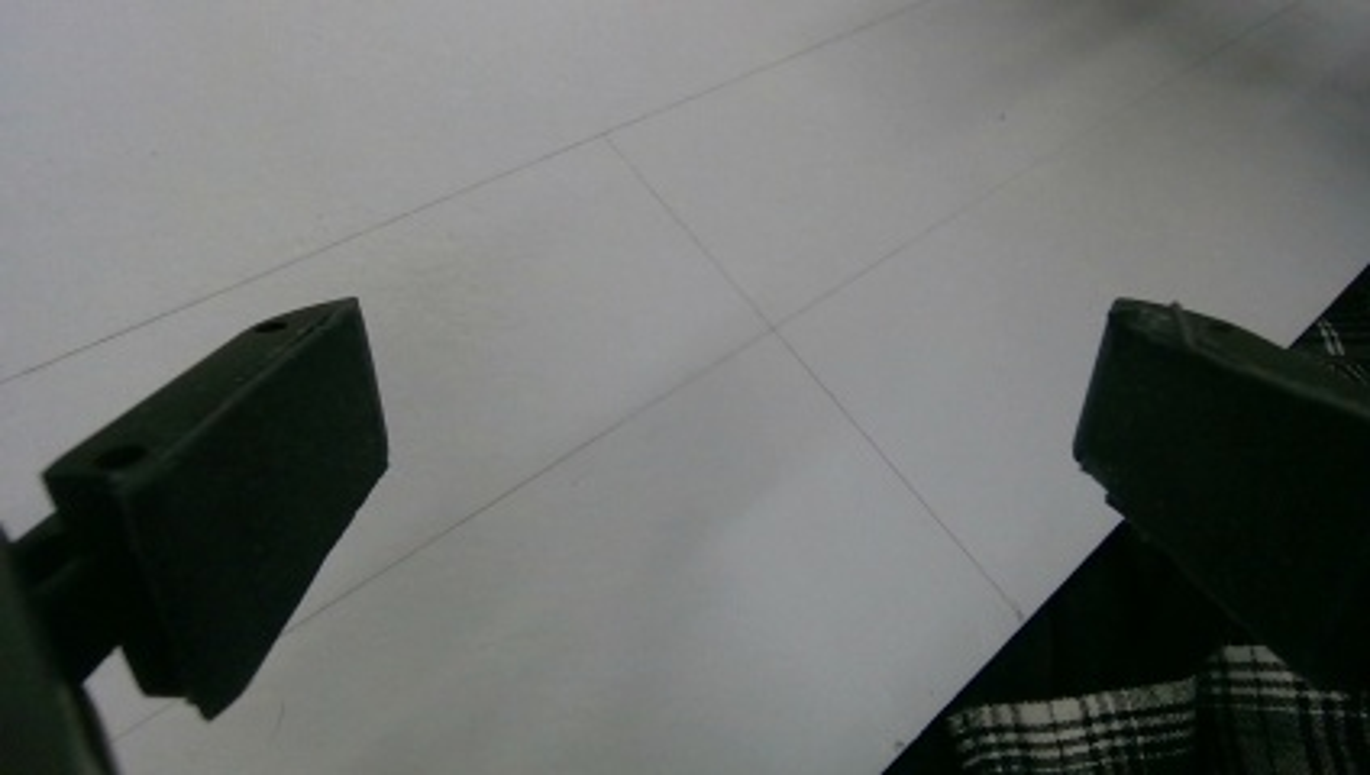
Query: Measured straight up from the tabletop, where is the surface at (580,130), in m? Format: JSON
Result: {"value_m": 0.000}
